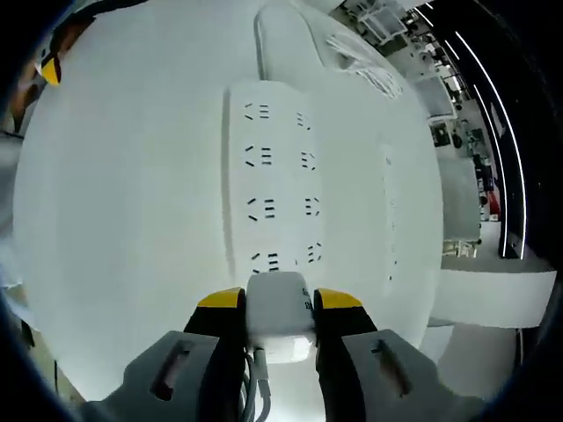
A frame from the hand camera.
Query: Can you tell how far the surface at (x=201, y=134) is from the camera?
Result: Seen from the camera, the surface at (x=201, y=134) lies at a depth of 0.156 metres.
Query: Are the camera and the surface at (x=362, y=328) more than 0.033 metres apart?
Result: yes
Query: Say the depth of the surface at (x=365, y=95).
Result: The surface at (x=365, y=95) lies at roughly 0.300 metres from the camera.
Query: How far off is the surface at (x=173, y=147) from whoever took this picture?
Result: Measured from the camera, the surface at (x=173, y=147) is 0.142 metres away.
Query: What's the distance to the surface at (x=151, y=329) from the camera position?
Result: The image puts the surface at (x=151, y=329) at a depth of 0.120 metres.
